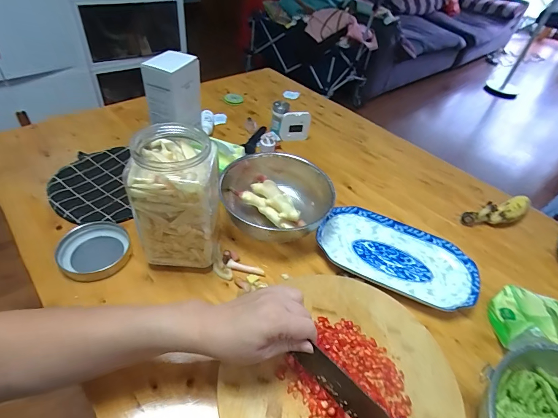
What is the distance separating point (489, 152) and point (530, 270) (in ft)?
6.756

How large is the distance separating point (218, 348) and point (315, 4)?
6.512ft

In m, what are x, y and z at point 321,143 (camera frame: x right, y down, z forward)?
(0.117, -0.180, 0.897)

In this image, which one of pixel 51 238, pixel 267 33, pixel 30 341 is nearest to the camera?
pixel 30 341

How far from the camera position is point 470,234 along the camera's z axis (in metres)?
0.682

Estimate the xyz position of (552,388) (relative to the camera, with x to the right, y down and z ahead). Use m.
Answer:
(0.358, 0.235, 0.424)

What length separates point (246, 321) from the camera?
364 millimetres

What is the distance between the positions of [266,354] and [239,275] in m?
0.193

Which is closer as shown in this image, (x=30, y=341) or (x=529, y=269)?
(x=30, y=341)

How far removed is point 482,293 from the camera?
56.9 cm

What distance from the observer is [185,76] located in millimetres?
616

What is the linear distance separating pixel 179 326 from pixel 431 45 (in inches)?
105.72

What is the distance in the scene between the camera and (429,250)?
2.042 feet

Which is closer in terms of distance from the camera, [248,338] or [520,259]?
[248,338]

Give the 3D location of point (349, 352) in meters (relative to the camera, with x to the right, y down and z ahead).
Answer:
(0.100, 0.204, 0.459)

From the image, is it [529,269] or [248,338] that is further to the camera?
[529,269]

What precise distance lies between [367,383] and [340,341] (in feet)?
0.205

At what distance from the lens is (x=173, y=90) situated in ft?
2.051

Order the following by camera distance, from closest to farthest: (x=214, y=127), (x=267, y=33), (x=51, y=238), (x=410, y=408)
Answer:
(x=410, y=408)
(x=51, y=238)
(x=214, y=127)
(x=267, y=33)

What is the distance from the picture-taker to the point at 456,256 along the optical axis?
604 millimetres

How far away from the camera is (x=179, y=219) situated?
459 millimetres

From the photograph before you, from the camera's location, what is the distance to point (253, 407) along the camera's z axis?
15.90 inches

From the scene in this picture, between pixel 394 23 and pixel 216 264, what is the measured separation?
2.114m
